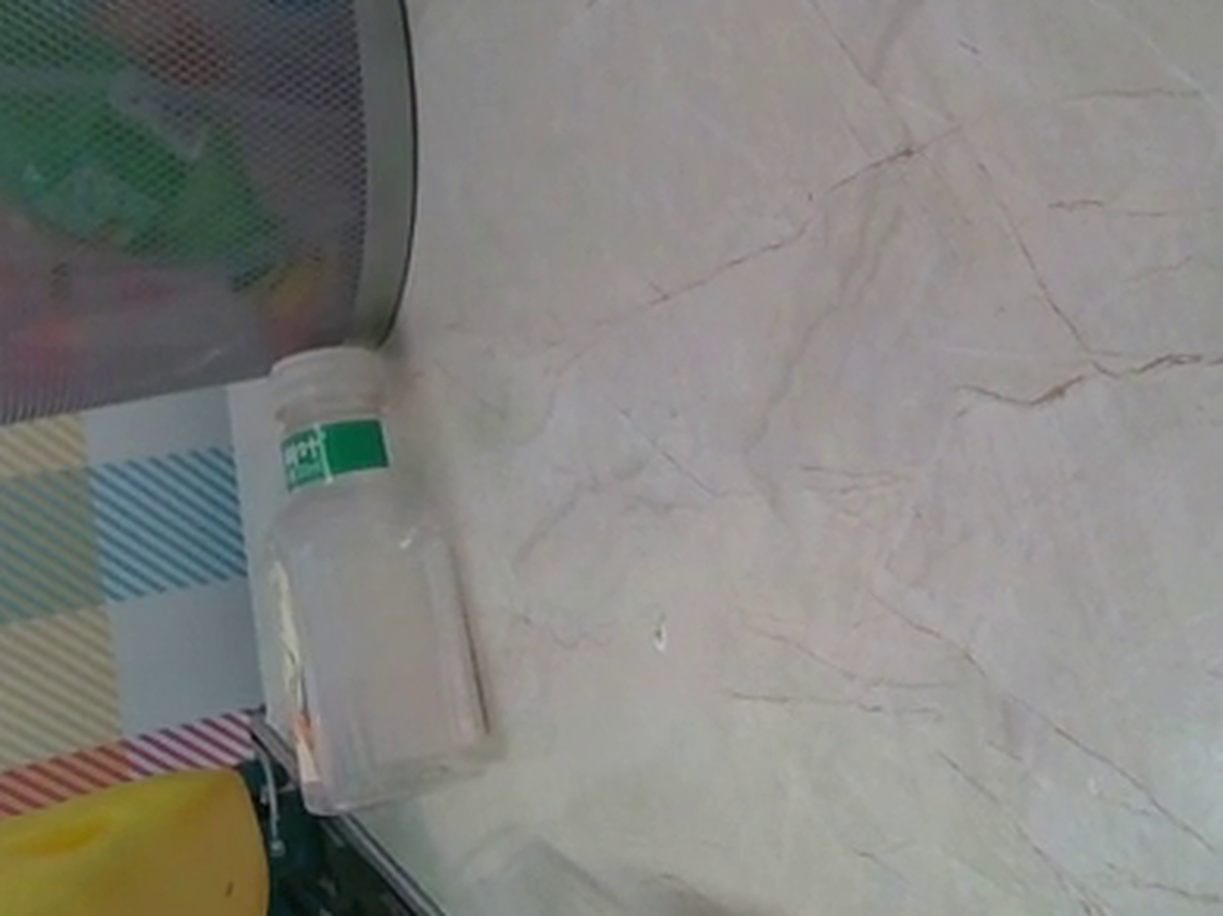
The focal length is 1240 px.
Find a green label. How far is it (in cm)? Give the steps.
Location: (337, 450)
Edges: (284, 463), (384, 438)
Apparent size = sqrt((384 - 284)^2 + (463 - 438)^2) = 103 px
True size ≈ 3.6 cm
Depth = focal length * true size / apparent size = 1240 * 3.6 / 103 = 43.3 cm
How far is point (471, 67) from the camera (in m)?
0.386
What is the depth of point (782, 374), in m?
0.269
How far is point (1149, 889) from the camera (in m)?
0.201
